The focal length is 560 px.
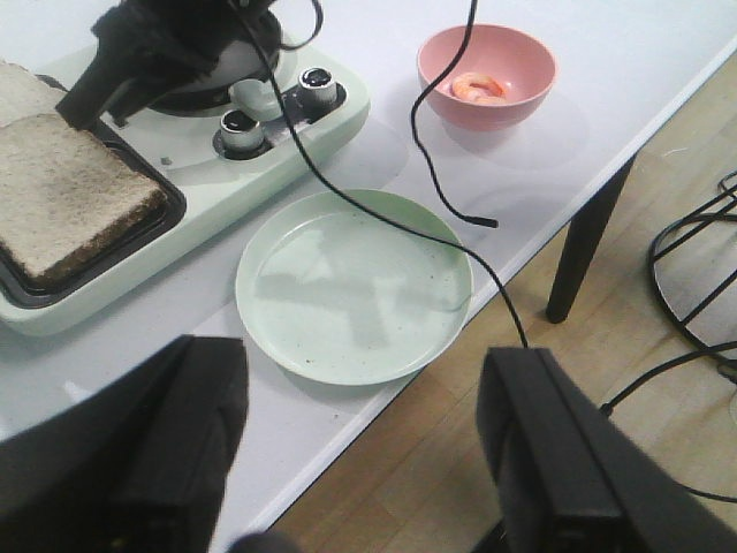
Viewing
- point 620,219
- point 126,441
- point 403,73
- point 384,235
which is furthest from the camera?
point 620,219

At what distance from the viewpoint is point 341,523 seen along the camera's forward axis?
106.8cm

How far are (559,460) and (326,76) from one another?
466mm

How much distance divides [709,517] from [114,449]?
7.6cm

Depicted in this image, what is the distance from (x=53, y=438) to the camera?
0.244ft

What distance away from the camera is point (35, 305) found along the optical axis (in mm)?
380

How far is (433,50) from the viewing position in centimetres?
57.5

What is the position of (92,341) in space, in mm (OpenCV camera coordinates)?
(-209, 69, 430)

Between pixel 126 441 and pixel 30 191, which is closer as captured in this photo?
pixel 126 441

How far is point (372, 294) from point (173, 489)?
379 mm

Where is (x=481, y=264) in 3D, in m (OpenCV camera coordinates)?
(0.094, 0.011, 0.473)

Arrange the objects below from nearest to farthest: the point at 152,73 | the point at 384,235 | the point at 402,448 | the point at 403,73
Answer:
1. the point at 152,73
2. the point at 384,235
3. the point at 403,73
4. the point at 402,448

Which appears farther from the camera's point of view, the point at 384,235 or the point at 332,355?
the point at 384,235

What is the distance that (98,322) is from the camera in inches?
17.30

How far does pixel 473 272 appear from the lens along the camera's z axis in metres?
0.472

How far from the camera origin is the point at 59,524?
0.212 feet

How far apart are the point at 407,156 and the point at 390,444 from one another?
77.4 cm

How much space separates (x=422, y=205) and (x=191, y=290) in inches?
8.00

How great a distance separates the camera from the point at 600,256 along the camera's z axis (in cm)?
145.2

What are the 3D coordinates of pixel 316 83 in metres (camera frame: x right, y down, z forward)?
(-0.047, -0.147, 0.499)

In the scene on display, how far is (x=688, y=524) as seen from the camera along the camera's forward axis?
68 mm

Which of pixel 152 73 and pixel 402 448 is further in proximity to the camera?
pixel 402 448

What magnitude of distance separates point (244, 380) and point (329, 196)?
39.2 centimetres
